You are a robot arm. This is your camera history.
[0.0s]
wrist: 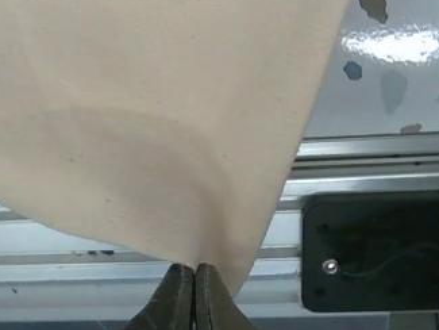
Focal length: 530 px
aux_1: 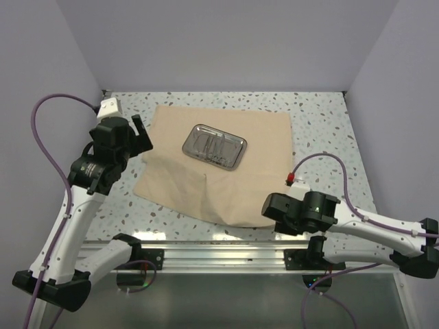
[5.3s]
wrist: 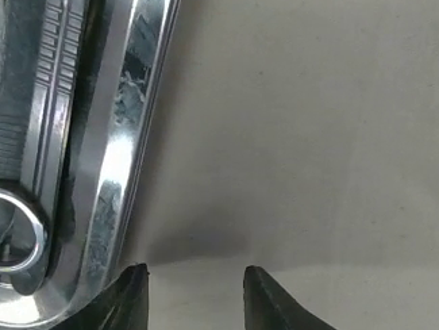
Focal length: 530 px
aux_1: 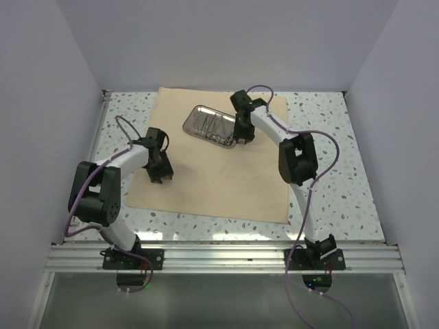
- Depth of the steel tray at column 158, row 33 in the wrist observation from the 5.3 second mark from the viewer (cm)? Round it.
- 13 cm.
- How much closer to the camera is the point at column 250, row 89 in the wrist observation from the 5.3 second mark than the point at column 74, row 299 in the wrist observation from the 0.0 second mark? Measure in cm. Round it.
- 18 cm.
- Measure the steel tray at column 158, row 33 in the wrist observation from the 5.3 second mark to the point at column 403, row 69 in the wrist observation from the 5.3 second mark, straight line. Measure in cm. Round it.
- 6 cm.
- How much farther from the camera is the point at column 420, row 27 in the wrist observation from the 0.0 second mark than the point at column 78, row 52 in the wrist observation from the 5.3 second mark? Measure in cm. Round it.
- 12 cm.
